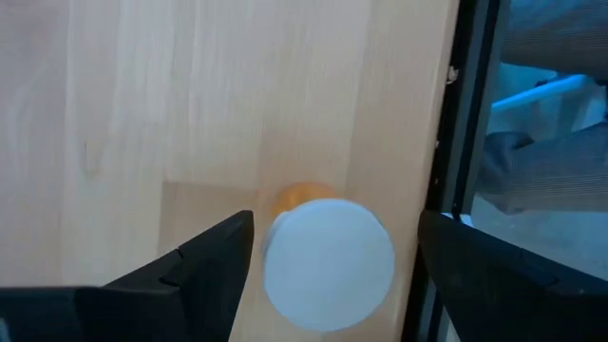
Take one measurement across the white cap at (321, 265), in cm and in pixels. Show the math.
Actual size ≈ 4.2 cm
Edges: (264, 265), (393, 265)
Apparent size = 393 - 264 = 129 px
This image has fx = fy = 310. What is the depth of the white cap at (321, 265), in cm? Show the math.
Distance from the camera = focal length · actual size / apparent size = 310 · 4.2 / 129 = 10.1 cm
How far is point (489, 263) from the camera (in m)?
0.069
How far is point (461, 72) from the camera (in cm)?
16.9
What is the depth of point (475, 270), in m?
0.074
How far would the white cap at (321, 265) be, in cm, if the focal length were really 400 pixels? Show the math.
Distance from the camera = focal length · actual size / apparent size = 400 · 4.2 / 129 = 13.0 cm
